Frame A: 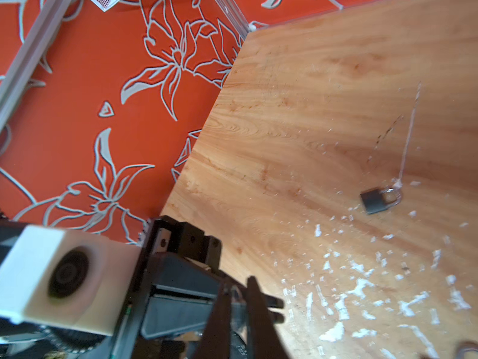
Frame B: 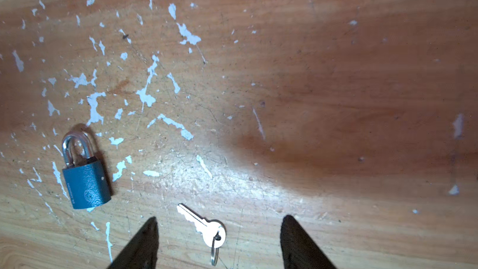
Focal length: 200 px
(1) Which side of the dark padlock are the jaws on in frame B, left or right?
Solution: Right.
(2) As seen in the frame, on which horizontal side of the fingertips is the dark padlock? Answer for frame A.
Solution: Right.
